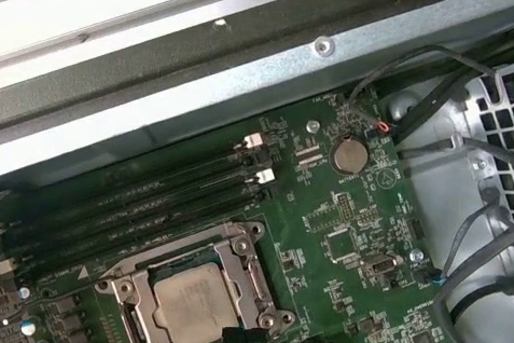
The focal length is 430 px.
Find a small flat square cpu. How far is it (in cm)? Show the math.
Location: (194, 310)
Edge pixels: (155, 322), (229, 295)
Span in the image = √((229 - 155)² + (322 - 295)²) = 79 px
True span ≈ 4.4 cm
Distance from the camera = focal length × true span / span in the image = 430 × 4.4 / 79 = 23.9 cm
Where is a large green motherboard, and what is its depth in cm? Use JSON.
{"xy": [348, 242], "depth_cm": 25.6}
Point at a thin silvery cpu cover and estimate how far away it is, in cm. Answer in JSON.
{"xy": [138, 318], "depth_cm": 24.0}
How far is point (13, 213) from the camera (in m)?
0.240
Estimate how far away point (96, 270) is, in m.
0.244
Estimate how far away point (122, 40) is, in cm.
26.9
